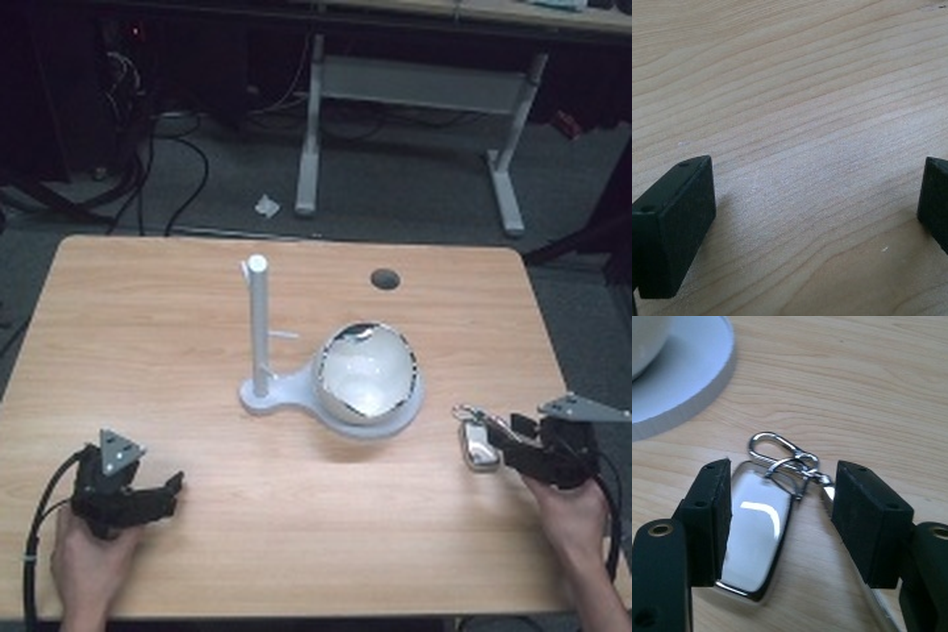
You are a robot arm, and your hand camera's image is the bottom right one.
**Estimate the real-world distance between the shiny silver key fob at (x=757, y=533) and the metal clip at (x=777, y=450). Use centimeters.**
6.1 cm

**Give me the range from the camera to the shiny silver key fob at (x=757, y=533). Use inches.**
5.4 in

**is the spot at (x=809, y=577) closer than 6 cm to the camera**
no

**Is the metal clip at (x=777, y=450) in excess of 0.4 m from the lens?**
no

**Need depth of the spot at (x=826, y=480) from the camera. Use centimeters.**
16.1 cm

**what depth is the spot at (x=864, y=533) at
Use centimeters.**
8.5 cm

